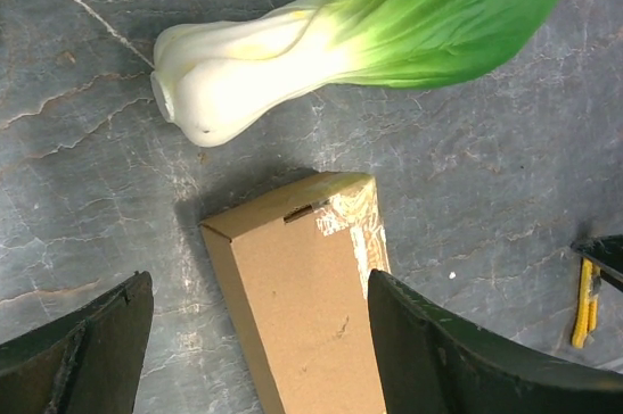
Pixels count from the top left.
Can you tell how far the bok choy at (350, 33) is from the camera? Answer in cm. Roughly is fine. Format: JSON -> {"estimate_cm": 22}
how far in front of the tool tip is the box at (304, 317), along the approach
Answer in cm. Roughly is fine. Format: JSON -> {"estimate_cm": 4}
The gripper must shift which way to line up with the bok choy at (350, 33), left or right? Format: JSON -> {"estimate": "right"}
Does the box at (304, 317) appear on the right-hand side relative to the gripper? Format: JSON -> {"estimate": true}
